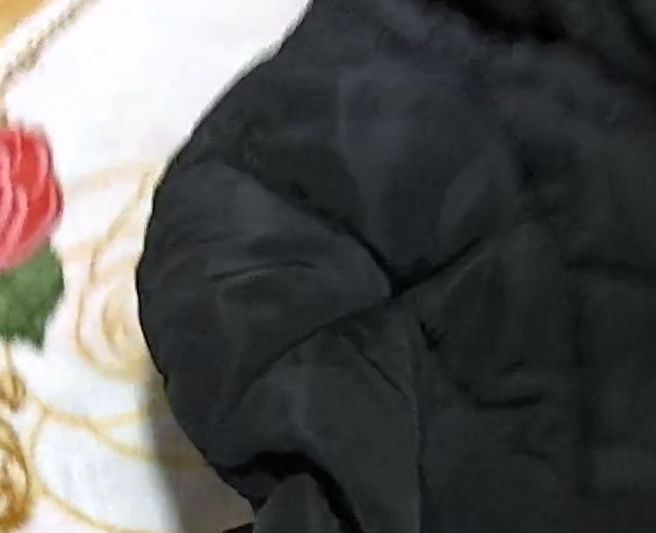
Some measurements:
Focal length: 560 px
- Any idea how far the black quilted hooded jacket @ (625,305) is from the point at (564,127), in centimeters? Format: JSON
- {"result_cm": 7.1}
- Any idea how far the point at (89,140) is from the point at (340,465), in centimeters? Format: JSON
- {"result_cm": 18.4}
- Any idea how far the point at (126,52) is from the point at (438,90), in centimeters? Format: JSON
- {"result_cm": 16.5}
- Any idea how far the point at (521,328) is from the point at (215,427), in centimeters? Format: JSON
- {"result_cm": 8.2}
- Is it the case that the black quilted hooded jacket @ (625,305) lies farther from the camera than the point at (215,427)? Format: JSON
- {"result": true}
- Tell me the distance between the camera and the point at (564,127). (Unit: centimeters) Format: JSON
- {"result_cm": 18.4}
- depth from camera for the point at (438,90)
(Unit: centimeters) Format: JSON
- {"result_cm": 18.3}
